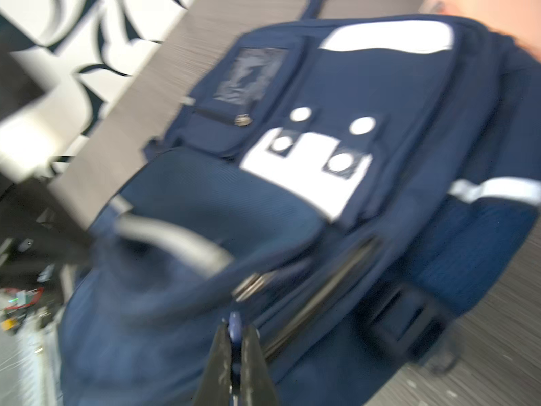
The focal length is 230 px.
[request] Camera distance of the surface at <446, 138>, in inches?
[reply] 7.0 inches.
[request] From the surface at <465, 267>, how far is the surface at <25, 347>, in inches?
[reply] 23.7 inches.
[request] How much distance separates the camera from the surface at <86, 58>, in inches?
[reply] 20.0 inches.
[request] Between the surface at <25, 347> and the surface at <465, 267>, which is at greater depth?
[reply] The surface at <25, 347>.
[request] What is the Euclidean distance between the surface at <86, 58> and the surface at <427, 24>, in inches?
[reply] 27.0 inches.
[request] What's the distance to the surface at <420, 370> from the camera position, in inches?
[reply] 7.1 inches.
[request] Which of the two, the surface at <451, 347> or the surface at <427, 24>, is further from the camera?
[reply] The surface at <427, 24>.
